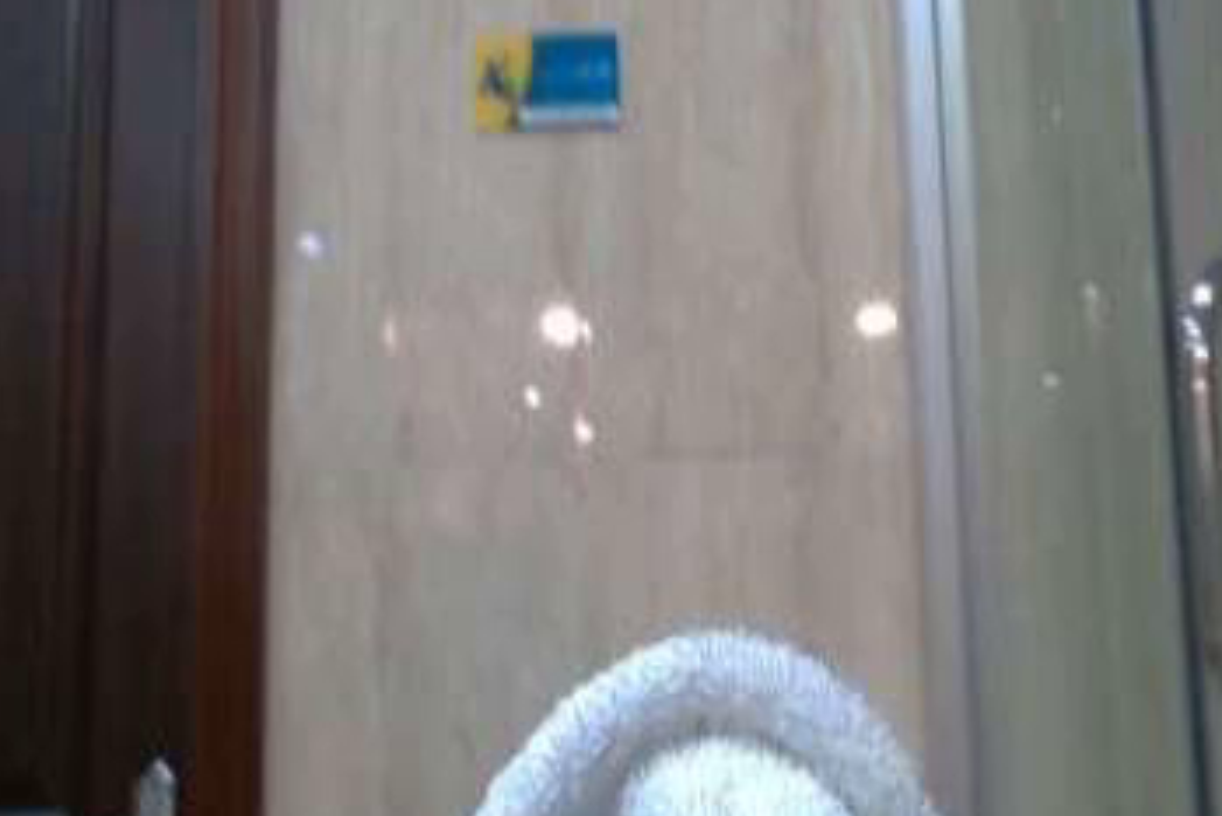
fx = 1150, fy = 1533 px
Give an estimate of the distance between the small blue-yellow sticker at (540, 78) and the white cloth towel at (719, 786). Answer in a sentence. The distance separating the small blue-yellow sticker at (540, 78) and the white cloth towel at (719, 786) is roughly 0.829 m.
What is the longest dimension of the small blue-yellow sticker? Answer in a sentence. In real life, the small blue-yellow sticker is about 0.118 m long.
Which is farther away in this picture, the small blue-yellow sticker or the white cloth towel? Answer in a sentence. Of the small blue-yellow sticker and the white cloth towel, the one farther from the camera is the small blue-yellow sticker.
